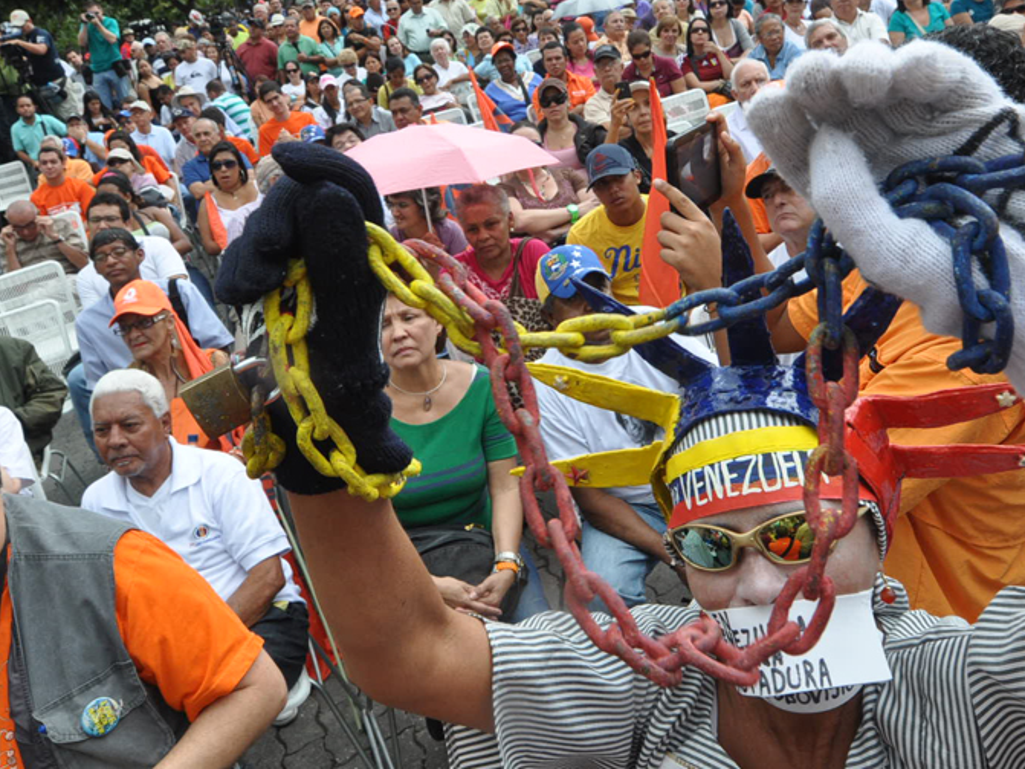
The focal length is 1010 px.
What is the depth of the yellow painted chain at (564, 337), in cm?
119.9
